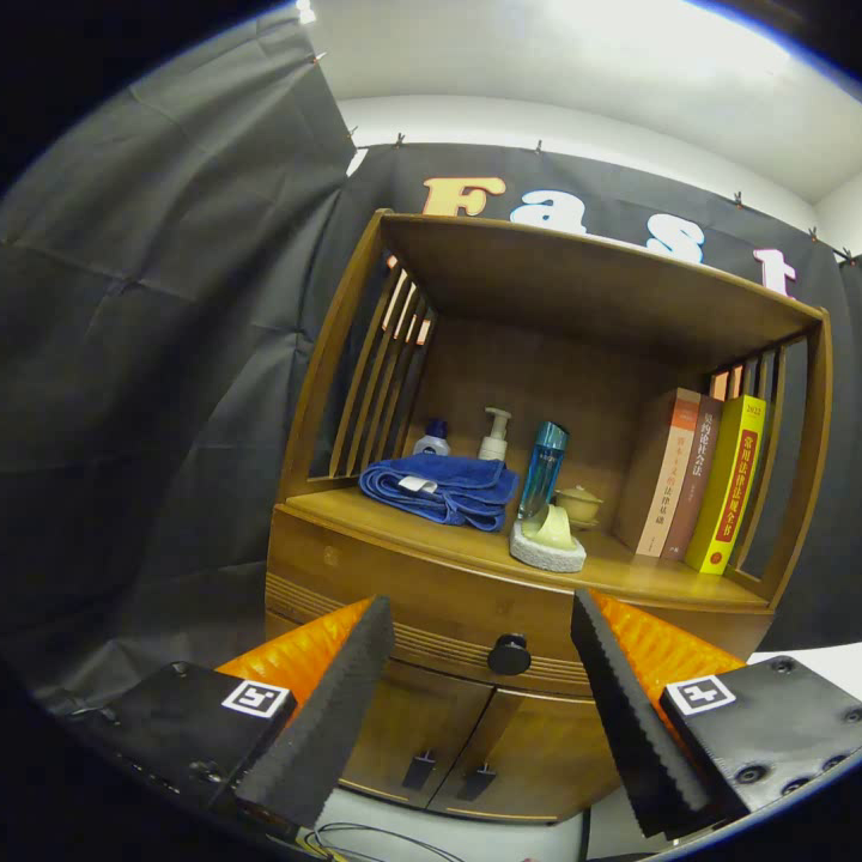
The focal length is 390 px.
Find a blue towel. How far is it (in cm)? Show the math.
Pixel: (474, 483)
Opposite edges: (363, 472), (510, 498)
Size in the image = √((510 − 363)² + (498 − 472)²) = 149 px
Real size ≈ 19.7 cm
Depth = focal length × real size ÷ size in the image = 390 × 19.7 ÷ 149 = 51.6 cm
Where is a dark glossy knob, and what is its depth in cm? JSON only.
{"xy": [507, 656], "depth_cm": 30.2}
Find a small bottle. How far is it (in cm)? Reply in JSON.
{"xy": [548, 447], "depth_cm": 65.3}
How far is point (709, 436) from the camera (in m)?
0.515
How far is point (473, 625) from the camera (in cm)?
34.3
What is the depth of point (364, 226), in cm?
105.2
